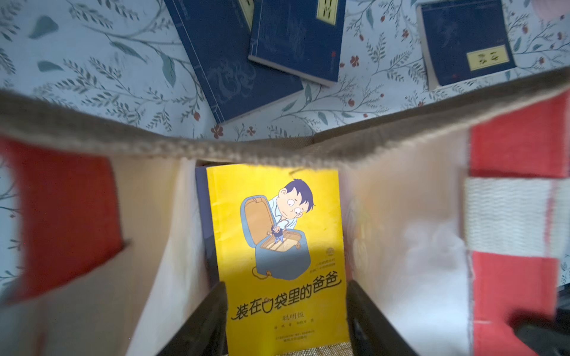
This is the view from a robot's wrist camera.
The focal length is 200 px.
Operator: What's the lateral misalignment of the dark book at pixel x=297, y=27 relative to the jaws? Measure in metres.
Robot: To line the gripper up with the dark book at pixel x=297, y=27, it needs to move 0.018 m right.
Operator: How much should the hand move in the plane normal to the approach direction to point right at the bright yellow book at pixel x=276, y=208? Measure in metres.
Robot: The sideways and vertical offset from the gripper's axis to the bright yellow book at pixel x=276, y=208 is 0.009 m left and 0.025 m down.
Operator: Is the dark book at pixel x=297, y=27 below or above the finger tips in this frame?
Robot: In the frame, the dark book at pixel x=297, y=27 is above the finger tips.
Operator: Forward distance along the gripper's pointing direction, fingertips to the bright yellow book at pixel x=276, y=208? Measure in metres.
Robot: Depth-wise, along the approach, the bright yellow book at pixel x=276, y=208 lies in front of the fingers by 0.099 m.
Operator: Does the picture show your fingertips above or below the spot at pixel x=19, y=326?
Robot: The fingertips appear above the spot at pixel x=19, y=326 in the picture.
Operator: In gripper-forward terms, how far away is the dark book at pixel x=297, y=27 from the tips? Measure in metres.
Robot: Projected onto the approach axis, the distance from the fingertips to the dark book at pixel x=297, y=27 comes to 0.269 m.
